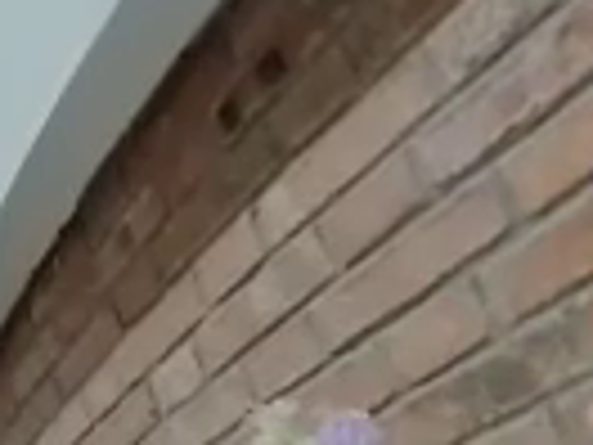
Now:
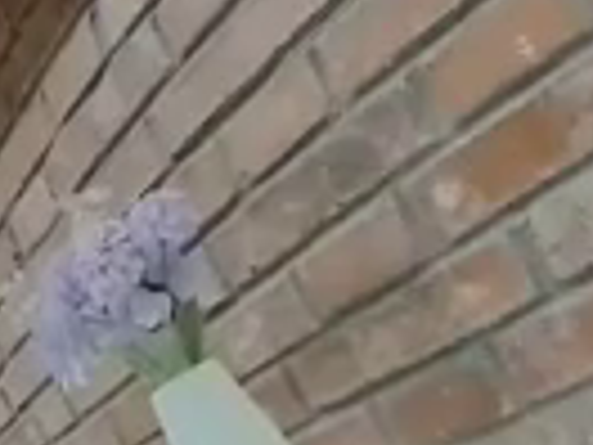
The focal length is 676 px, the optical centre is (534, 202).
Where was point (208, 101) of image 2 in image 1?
[370, 309]
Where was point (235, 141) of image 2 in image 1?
[395, 347]
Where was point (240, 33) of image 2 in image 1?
[405, 254]
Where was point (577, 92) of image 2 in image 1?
out of view
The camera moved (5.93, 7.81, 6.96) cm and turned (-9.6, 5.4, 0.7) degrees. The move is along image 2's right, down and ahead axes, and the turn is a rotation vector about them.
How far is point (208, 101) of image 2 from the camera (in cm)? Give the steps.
In image 1: (370, 309)
Lens distortion: too large to triangulate
Estimated depth ≈ 49.7 cm
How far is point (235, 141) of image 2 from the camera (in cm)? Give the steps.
In image 1: (395, 347)
Lens distortion: too large to triangulate
Estimated depth ≈ 49.4 cm
